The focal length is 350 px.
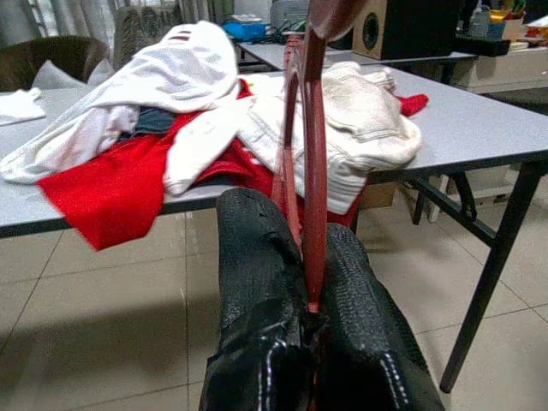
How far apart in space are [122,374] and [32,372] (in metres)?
0.256

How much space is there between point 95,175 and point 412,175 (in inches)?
14.92

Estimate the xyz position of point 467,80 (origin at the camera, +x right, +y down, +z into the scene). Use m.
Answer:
(0.672, -0.425, 1.193)

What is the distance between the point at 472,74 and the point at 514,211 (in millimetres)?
760

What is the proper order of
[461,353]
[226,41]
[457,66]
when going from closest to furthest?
[226,41]
[461,353]
[457,66]

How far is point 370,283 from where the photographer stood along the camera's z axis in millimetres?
65

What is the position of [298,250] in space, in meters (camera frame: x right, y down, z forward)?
(0.006, 0.010, 0.074)

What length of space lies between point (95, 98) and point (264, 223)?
0.461 m

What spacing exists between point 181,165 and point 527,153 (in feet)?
1.483

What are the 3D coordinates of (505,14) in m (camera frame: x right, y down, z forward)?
(0.777, -0.629, 1.155)

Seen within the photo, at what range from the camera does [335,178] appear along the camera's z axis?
367mm

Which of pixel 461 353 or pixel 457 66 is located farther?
pixel 457 66

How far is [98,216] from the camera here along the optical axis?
0.344 metres

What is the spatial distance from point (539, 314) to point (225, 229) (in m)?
1.379

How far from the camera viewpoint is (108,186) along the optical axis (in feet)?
1.235

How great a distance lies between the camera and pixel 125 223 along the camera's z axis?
33.9 centimetres

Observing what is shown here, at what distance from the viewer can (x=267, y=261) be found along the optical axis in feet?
0.218

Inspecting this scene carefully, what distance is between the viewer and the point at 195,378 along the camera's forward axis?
941mm

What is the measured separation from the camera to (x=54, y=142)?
1.421ft

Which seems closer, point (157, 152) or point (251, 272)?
point (251, 272)

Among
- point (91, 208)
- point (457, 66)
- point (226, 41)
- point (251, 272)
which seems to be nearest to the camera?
point (251, 272)

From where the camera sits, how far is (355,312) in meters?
0.060

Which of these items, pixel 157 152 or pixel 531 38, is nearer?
pixel 157 152
